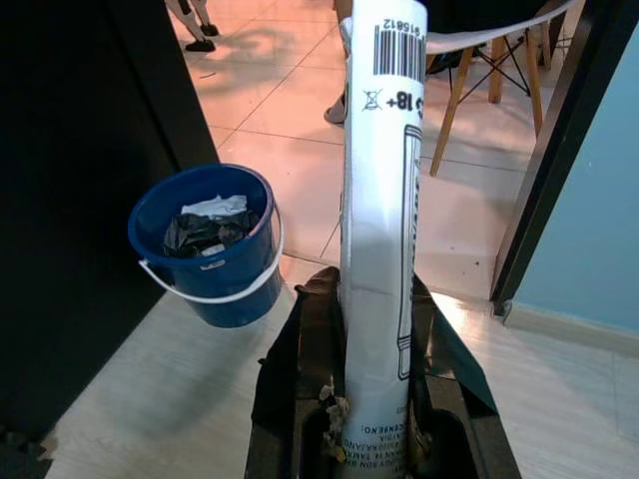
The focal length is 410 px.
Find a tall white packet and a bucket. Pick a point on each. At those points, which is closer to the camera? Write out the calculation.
Tall white packet: pixel (386, 59), depth ~ 6.6 cm
Bucket: pixel (232, 286), depth ~ 80.0 cm
Comparison: 6.6 < 80.0
Closer: tall white packet
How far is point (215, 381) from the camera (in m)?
0.856
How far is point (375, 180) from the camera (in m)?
0.067
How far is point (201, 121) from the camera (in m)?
1.017
